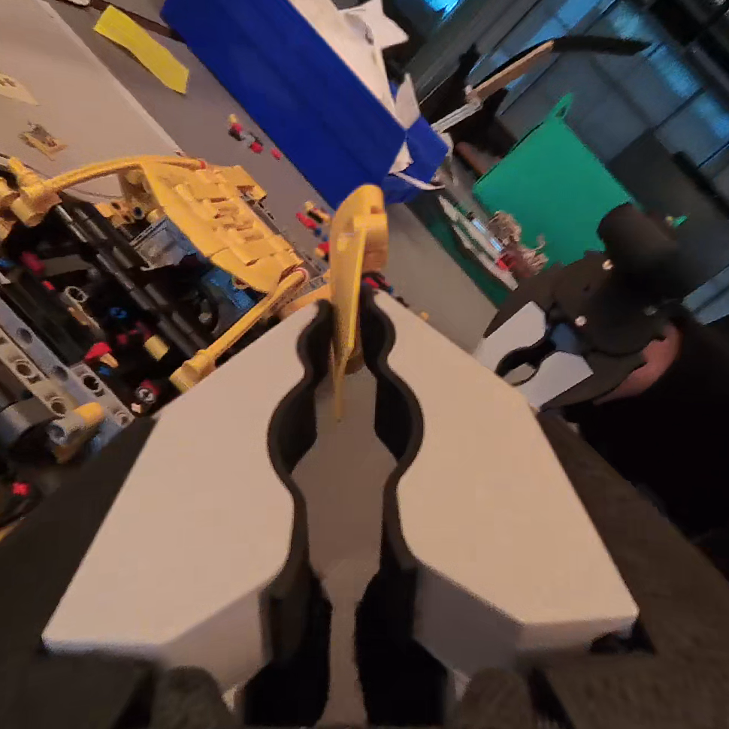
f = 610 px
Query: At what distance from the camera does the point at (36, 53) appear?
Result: About 35.8 cm
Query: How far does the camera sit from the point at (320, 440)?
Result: About 31.5 cm
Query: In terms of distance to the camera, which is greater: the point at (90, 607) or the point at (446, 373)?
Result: The point at (446, 373)
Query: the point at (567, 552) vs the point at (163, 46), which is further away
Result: The point at (163, 46)
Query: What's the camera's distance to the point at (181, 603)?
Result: About 6.7 cm
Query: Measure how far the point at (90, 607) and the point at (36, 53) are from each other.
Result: About 39.7 cm
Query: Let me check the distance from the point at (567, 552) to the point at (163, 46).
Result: About 59.3 cm
